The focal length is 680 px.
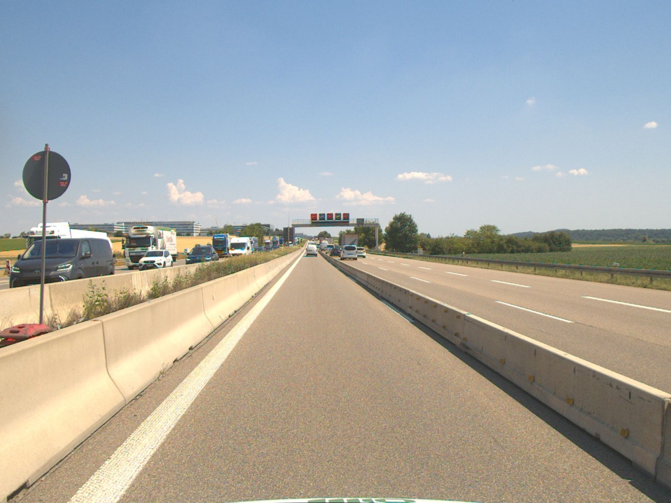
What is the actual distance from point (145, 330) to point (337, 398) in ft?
8.21

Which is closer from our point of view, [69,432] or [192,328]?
[69,432]

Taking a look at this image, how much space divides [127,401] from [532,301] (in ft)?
52.6

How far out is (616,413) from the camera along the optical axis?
5472 mm

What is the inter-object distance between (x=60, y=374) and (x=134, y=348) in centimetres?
219

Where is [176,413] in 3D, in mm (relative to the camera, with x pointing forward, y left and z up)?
(6224, 1462, -1428)

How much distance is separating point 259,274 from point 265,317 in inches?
436

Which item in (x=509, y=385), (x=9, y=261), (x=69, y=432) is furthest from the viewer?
(x=9, y=261)

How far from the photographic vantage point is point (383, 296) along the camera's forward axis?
71.1 feet

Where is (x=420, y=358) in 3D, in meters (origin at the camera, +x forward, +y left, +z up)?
(9.64, -1.21, -1.45)

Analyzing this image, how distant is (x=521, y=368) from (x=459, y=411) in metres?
1.64

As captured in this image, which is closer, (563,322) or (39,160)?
(39,160)

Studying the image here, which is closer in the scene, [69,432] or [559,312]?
[69,432]

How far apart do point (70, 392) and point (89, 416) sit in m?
0.25

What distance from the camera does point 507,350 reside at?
8370mm

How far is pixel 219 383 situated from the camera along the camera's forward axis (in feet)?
25.0

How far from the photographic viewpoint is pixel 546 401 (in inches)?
274

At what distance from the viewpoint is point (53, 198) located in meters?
10.6

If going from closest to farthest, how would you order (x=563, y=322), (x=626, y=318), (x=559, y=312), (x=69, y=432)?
(x=69, y=432) → (x=563, y=322) → (x=626, y=318) → (x=559, y=312)

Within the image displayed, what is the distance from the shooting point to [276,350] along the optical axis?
1009cm

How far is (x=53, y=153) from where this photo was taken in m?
10.6

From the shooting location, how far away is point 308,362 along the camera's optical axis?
9151mm

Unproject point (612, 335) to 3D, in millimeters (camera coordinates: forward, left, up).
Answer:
(12301, -5007, -1449)
